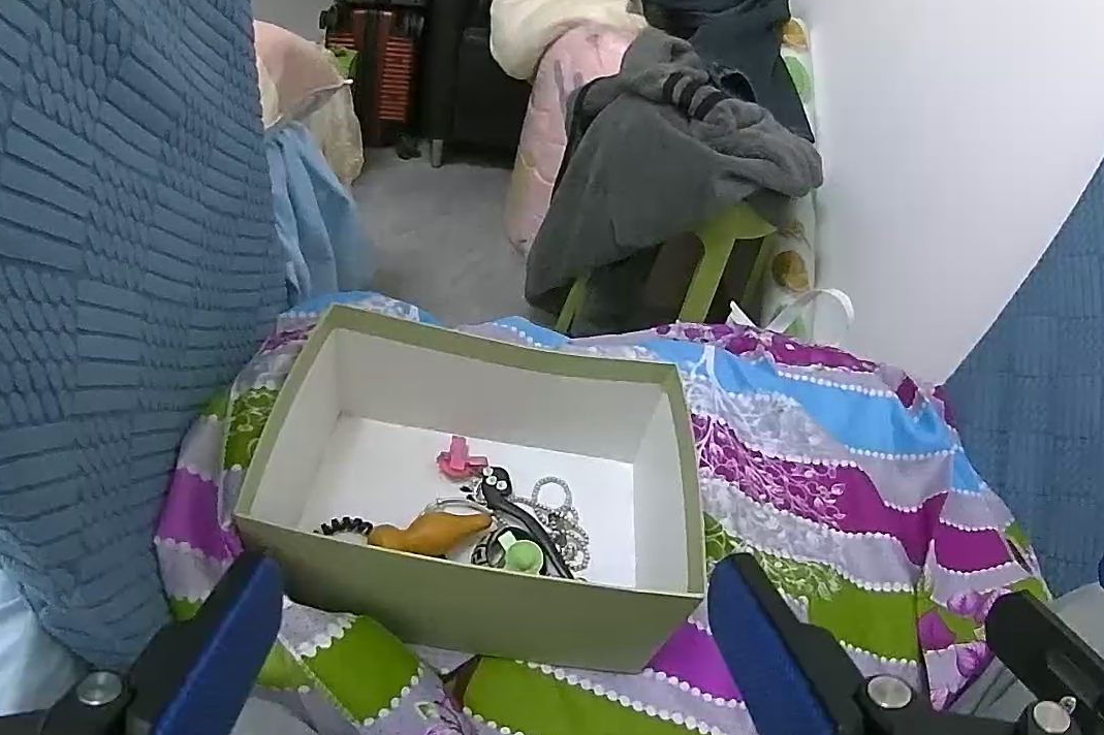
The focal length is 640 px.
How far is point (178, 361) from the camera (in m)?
0.326
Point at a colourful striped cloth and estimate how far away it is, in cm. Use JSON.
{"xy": [812, 473], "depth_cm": 51.4}
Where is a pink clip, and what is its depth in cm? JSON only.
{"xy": [458, 455], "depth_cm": 45.8}
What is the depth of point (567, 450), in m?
0.484
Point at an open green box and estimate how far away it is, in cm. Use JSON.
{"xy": [502, 617], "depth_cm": 32.1}
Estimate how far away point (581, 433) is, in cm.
46.6
